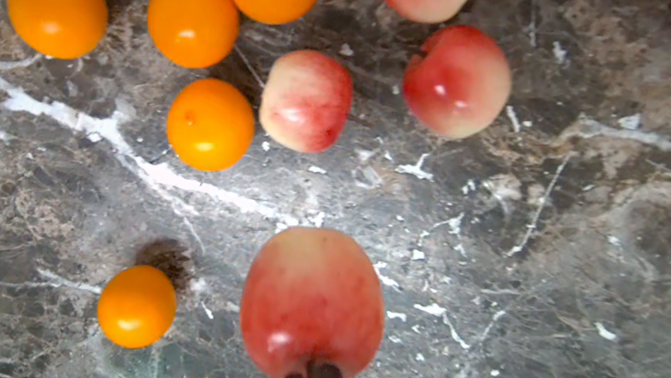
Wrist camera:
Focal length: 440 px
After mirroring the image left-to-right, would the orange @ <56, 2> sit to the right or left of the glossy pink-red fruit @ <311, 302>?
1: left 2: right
2
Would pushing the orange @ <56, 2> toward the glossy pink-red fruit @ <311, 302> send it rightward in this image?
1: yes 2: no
1
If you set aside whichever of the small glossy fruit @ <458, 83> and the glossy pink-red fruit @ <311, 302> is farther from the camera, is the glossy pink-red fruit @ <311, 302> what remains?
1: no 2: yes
2
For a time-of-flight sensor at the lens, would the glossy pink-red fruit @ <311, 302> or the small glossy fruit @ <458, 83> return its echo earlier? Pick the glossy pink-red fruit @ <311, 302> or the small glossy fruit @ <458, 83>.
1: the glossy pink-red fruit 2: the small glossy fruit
1
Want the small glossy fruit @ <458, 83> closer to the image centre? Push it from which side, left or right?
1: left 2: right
2
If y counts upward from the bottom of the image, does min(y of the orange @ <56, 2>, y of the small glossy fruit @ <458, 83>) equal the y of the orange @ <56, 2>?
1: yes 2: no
2
